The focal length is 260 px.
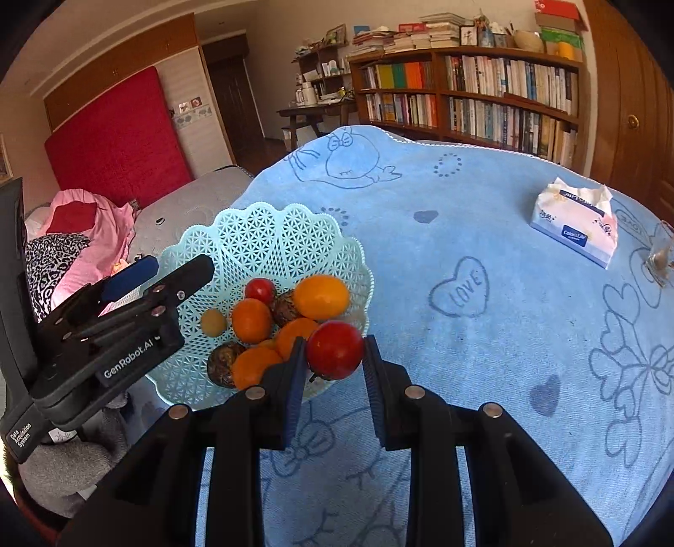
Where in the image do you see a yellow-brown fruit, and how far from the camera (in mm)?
(214,322), 214 mm

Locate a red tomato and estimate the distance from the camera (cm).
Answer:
(335,349), 10.7 cm

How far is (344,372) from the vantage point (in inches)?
4.25

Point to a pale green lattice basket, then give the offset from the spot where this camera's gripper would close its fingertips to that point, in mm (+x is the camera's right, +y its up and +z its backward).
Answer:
(260, 235), offset (-79, 81, -136)

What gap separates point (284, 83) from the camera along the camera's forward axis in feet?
9.639

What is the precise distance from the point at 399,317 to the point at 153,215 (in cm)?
216.1

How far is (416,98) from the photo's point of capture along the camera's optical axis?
129.2 centimetres

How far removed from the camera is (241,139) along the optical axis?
4432 millimetres

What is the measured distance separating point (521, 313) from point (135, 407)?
38.1 centimetres

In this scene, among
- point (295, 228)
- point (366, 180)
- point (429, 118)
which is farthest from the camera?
point (429, 118)

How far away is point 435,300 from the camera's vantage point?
0.223m

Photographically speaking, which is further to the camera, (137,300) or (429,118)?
(429,118)

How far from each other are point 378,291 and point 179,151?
330.2cm

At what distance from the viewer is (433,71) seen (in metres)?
1.011

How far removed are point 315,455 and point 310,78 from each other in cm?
300.0

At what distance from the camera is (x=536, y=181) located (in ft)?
1.025

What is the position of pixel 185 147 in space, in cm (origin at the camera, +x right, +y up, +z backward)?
(-193.3, 168.1, -264.8)

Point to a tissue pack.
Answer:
(574, 227)

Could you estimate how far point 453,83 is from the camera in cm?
101.3

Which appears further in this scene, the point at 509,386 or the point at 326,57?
the point at 326,57

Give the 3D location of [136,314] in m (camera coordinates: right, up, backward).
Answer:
(-0.090, -0.017, -0.092)
